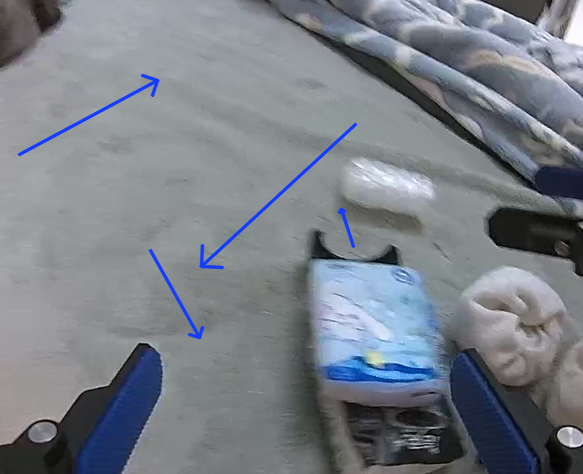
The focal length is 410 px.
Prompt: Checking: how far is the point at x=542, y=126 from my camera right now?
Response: Roughly 0.338 m

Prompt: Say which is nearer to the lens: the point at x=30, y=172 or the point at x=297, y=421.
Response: The point at x=297, y=421

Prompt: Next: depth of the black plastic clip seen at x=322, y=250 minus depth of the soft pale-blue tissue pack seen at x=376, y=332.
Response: Roughly 0.054 m

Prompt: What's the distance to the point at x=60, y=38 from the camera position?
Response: Roughly 0.459 m

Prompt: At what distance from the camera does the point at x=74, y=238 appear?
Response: Roughly 0.220 m

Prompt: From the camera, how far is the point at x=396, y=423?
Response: Roughly 0.145 m

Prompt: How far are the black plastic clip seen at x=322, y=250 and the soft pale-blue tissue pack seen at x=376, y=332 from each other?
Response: Roughly 0.066 m

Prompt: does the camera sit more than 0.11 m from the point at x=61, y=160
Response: Yes

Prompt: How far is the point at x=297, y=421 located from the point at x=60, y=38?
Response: Roughly 0.575 m

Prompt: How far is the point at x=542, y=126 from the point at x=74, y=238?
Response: Roughly 0.415 m

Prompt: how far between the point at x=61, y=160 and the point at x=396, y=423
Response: Roughly 0.282 m

